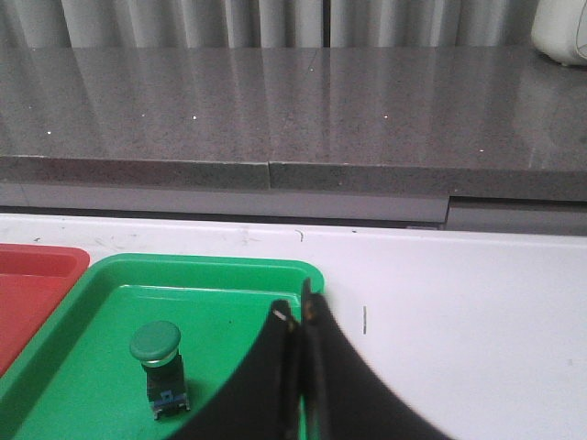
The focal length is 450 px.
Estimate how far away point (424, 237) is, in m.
0.57
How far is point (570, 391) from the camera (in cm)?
38.1
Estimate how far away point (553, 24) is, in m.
0.84
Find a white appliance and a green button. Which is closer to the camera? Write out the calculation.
White appliance: pixel (559, 29), depth ≈ 83.0 cm
Green button: pixel (156, 339), depth ≈ 34.3 cm
Comparison: 34.3 < 83.0
Closer: green button
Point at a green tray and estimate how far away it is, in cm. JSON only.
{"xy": [74, 385], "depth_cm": 40.1}
